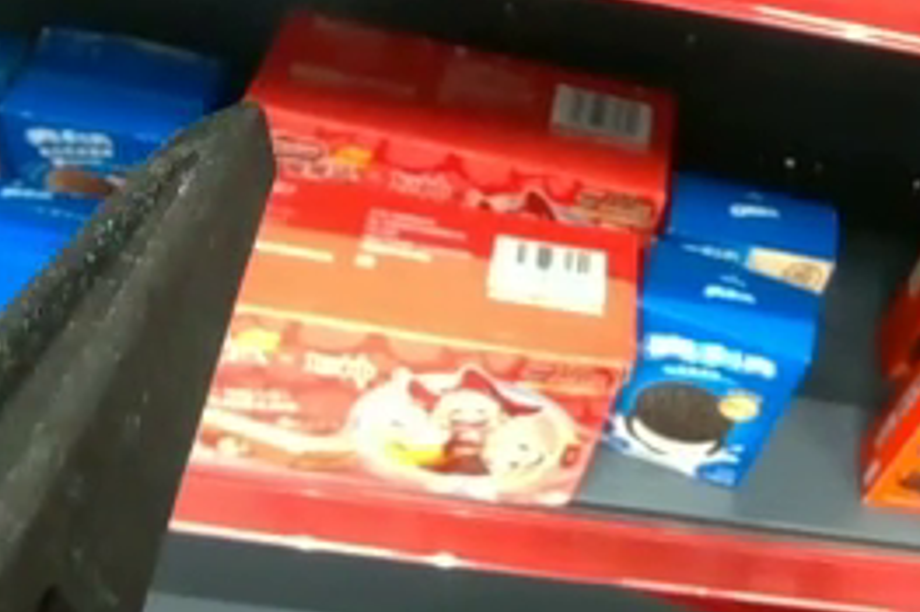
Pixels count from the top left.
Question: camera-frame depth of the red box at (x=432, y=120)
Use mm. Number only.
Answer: 637

